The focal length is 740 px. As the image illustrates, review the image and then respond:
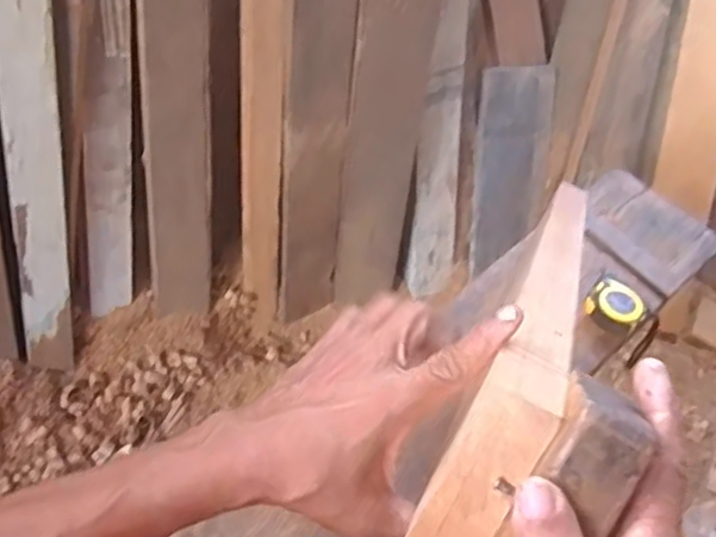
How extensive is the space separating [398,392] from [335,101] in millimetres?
861

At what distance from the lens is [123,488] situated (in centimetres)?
39.7

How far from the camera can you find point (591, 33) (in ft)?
4.352

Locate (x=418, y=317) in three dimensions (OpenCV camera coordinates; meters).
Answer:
(0.032, 0.027, 0.431)

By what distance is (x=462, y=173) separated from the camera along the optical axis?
145.1 cm

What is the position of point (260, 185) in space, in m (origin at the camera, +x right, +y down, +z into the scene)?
(-0.175, -0.148, 1.271)

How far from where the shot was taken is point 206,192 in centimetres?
122.5

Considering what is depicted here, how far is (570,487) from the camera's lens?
331 millimetres

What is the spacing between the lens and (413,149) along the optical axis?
128.4 centimetres

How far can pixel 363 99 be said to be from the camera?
3.966 ft

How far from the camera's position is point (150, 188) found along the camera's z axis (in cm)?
117.9

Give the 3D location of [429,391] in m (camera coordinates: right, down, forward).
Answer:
(0.036, 0.064, 0.403)

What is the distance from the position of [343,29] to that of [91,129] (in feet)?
1.346

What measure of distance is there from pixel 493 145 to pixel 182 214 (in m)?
0.605

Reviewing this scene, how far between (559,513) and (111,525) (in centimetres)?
22.6

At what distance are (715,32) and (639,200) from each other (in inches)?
16.92

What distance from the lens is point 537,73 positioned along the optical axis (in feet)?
4.661

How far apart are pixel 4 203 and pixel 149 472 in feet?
2.508
